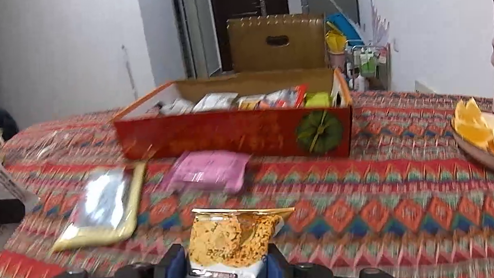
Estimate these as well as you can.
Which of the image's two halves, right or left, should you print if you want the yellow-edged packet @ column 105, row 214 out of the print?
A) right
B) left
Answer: A)
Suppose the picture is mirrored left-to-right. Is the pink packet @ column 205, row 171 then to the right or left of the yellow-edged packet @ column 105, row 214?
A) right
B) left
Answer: B)
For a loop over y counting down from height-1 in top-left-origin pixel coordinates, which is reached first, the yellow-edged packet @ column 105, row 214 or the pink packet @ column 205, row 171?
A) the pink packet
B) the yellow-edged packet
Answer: B)
